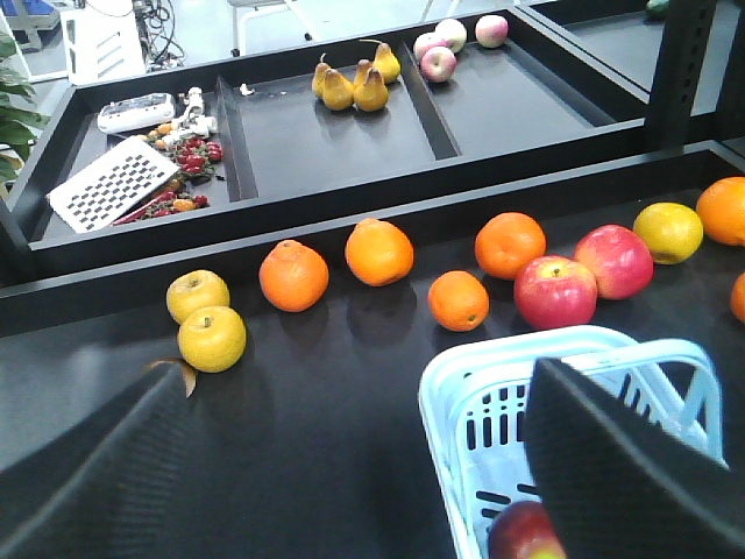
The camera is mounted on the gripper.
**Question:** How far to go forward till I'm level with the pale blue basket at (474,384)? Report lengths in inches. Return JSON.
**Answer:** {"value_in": 8.5}

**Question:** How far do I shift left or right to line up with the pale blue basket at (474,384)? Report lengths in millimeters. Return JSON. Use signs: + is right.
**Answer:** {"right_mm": 78}

